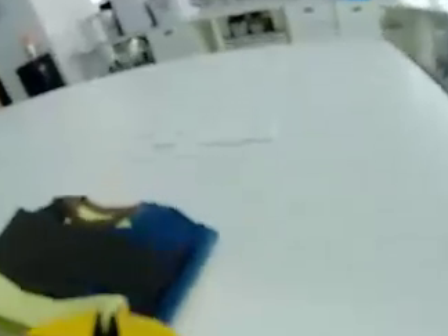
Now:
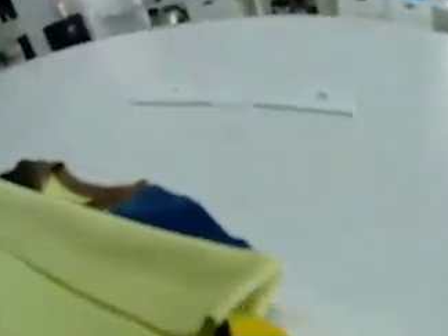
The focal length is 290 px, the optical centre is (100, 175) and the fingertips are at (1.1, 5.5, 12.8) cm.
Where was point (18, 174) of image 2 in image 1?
[55, 209]
